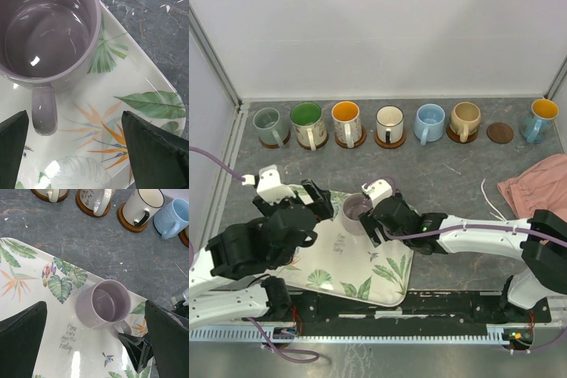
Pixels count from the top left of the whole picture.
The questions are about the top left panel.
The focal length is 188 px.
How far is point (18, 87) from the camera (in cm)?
21.0
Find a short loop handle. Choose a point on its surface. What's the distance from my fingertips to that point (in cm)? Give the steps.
Where the fingertips would meet: pixel (74, 114), depth: about 15.0 cm
Short loop handle: pixel (44, 110), depth: about 13.6 cm
Forward = object depth - fingertip depth = 13.6 - 15.0 = -1.4 cm
Right of the fingertips: about -2.2 cm
Down from the fingertips: about -0.4 cm
Total distance = sqrt(forward^2 + right^2 + down^2) = sqrt((-1.4)^2 + (-2.2)^2 + (-0.4)^2) = 2.6 cm
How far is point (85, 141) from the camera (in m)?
0.214
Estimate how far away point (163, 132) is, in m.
0.098
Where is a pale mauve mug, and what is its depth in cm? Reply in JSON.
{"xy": [36, 36], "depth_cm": 19.2}
